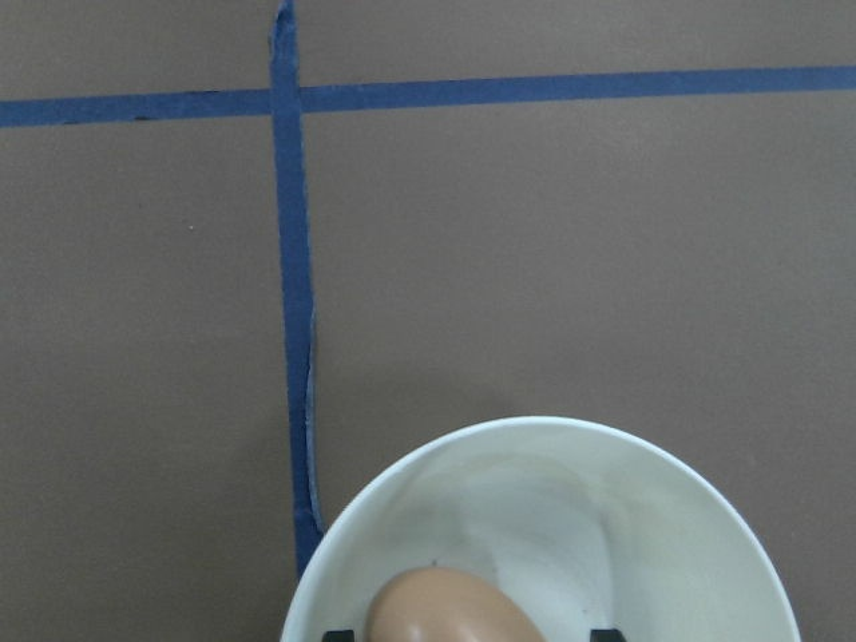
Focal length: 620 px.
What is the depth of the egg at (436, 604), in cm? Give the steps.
Actual span ≈ 4.0 cm
Opposite edges: (372, 604), (515, 604)
Span in the image = 515 − 372 = 143 px
Depth = focal length × actual span / span in the image = 620 × 4.0 / 143 = 17.3 cm
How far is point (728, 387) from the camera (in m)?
0.205
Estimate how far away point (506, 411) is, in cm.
19.7
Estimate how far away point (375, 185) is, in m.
0.210
